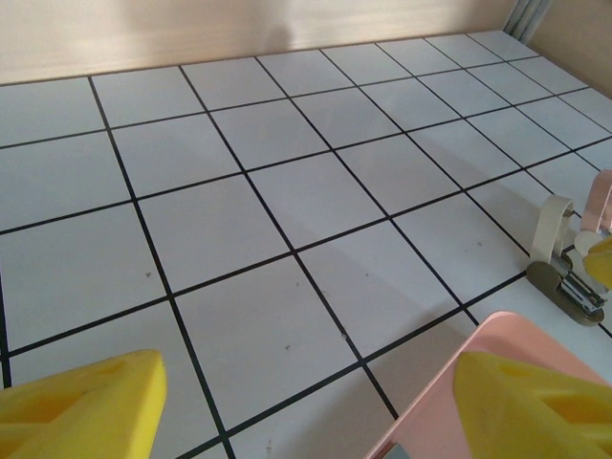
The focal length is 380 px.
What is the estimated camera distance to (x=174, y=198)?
324 mm

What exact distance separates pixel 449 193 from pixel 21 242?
14.74 inches

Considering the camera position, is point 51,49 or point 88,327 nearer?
point 88,327

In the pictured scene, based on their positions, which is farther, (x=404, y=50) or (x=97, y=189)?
(x=404, y=50)

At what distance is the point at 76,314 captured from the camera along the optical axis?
9.81 inches

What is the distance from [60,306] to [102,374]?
21.2cm

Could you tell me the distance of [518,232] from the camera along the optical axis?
0.361 m

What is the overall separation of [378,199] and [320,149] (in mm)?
83

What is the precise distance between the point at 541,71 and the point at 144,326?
0.689 metres

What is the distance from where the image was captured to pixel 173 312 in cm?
26.0

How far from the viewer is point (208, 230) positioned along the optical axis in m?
0.308

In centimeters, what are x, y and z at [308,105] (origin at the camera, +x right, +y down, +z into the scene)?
(0.5, -14.7, 44.2)

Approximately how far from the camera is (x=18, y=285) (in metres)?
0.255

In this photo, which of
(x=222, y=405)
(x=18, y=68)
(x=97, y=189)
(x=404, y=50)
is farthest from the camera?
(x=404, y=50)

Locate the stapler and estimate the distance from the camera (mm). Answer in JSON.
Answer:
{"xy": [563, 269], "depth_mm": 305}

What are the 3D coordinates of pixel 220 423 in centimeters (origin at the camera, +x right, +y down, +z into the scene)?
(-4.9, 11.3, 22.2)

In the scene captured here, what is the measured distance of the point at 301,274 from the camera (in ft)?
0.969

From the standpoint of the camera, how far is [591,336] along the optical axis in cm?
29.9
